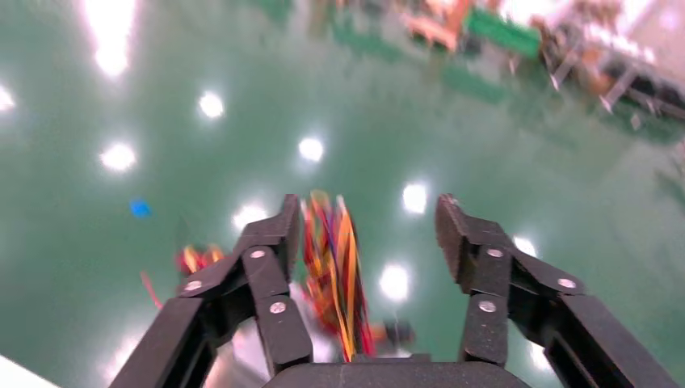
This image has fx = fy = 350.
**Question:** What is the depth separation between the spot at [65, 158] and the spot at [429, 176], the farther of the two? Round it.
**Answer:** around 0.9 m

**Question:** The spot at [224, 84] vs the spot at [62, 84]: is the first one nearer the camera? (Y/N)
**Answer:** N

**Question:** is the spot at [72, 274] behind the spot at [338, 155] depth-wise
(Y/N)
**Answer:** N

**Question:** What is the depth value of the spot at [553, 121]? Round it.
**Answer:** around 4.0 m

